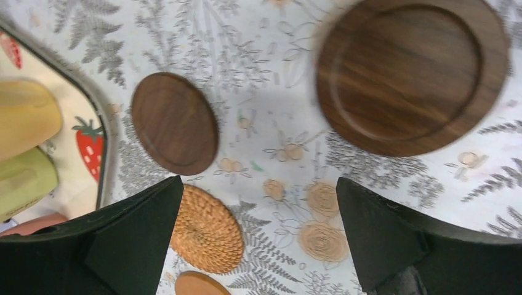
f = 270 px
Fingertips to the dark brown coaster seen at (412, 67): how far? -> The dark brown coaster seen at (412, 67) is 10.2 centimeters away.
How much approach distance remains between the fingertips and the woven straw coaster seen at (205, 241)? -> Around 1.8 centimeters to go.
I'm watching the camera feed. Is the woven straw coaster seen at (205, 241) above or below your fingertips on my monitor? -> The woven straw coaster seen at (205, 241) appears below the fingertips in the photo.
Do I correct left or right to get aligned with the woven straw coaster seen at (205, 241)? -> The answer is left.
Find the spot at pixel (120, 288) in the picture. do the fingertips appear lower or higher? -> The fingertips are higher in the picture.
